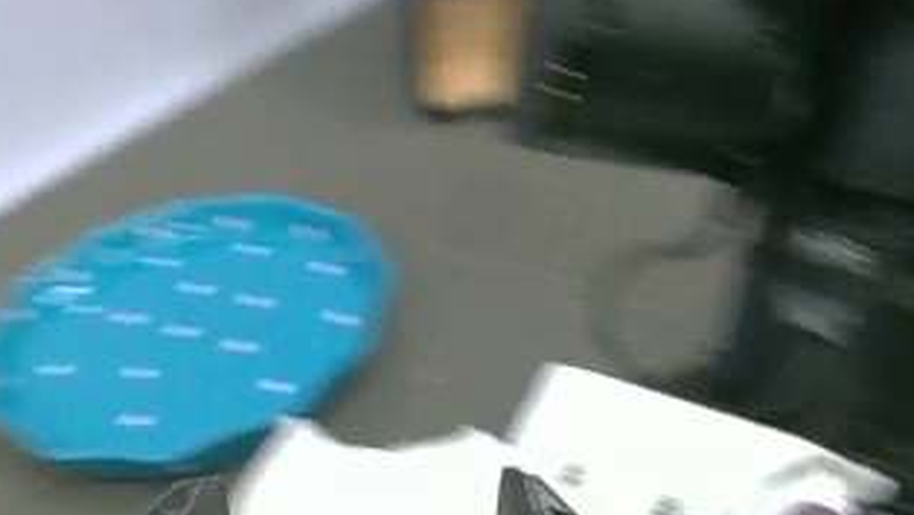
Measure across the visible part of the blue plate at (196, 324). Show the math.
Real size ≈ 19.4 cm
Edges: (13, 442), (361, 224)
Size in the image = √((361 - 13)² + (442 - 224)²) = 411 px
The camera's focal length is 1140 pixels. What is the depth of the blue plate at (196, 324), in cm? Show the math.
Depth = focal length × real size / size in the image = 1140 × 19.4 / 411 = 53.8 cm
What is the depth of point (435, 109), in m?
0.676
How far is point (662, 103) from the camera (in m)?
0.244
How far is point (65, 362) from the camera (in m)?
0.544
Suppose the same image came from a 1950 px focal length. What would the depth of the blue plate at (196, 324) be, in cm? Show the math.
Depth = focal length × real size / size in the image = 1950 × 19.4 / 411 = 92.0 cm
